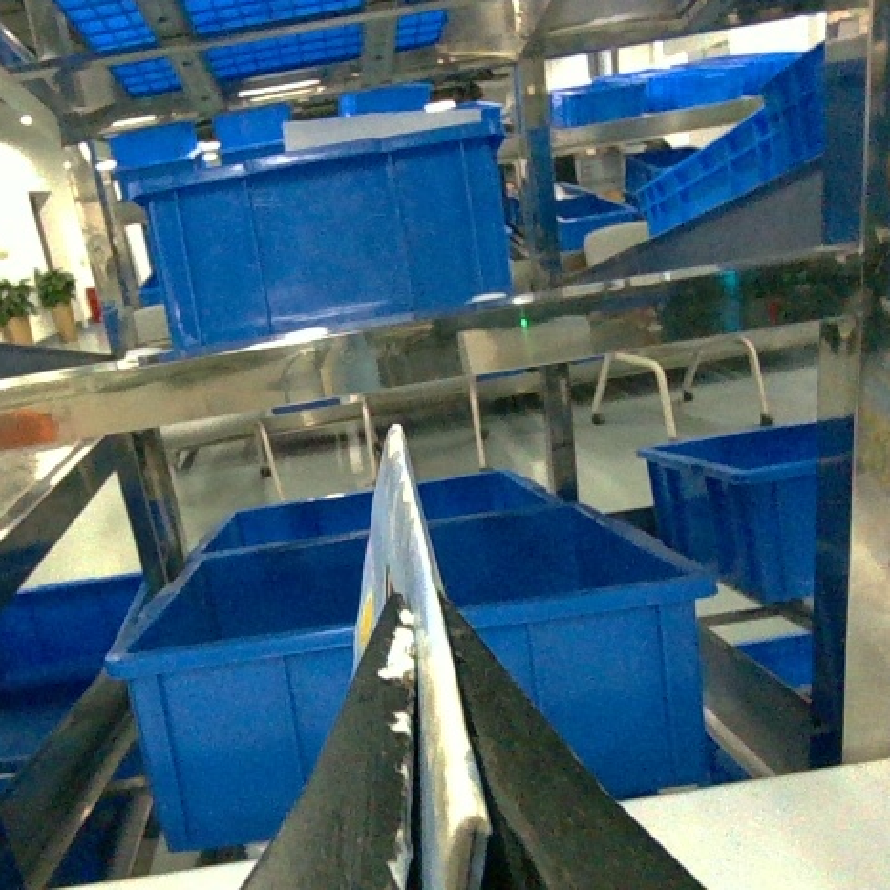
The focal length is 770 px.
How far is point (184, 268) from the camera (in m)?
0.724
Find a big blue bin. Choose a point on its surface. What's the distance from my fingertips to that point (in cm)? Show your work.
Where the fingertips would meet: pixel (408, 622), depth ≈ 10.0 cm
Big blue bin: pixel (337, 235), depth ≈ 71.2 cm
Ahead = object depth - fingertip depth = 71.2 - 10.0 = 61.2 cm
Right of the fingertips ≈ -1.3 cm
Down from the fingertips ≈ -21.9 cm
Total distance = sqrt(ahead^2 + right^2 + down^2) = sqrt(61.2^2 + (-1.3)^2 + (-21.9)^2) = 65.0 cm
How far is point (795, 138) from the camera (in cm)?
66.4
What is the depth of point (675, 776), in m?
0.602
